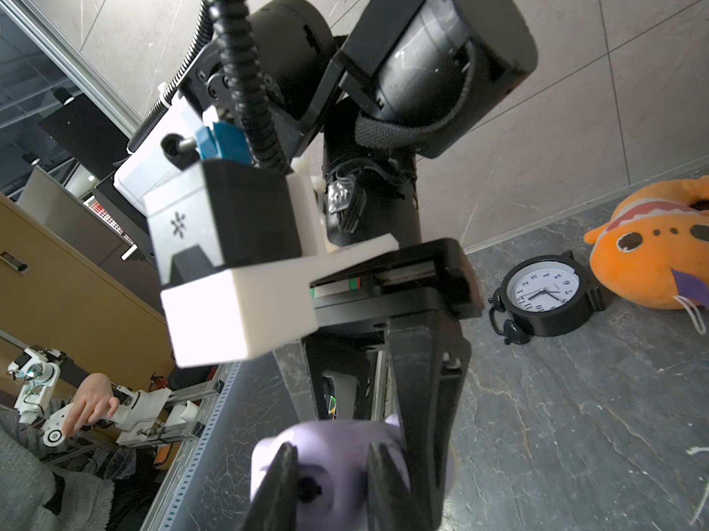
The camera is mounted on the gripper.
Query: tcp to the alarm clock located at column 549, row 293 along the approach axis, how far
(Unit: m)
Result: 0.307 m
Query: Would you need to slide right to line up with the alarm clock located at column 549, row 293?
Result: yes
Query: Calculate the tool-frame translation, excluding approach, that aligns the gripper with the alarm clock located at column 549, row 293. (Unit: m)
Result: 0.281 m to the right, 0.121 m down
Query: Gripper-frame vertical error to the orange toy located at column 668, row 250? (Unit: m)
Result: 0.032 m down
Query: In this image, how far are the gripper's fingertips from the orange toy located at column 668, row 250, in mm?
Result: 403 mm
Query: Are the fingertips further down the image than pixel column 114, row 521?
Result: no
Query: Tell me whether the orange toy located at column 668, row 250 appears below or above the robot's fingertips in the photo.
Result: above
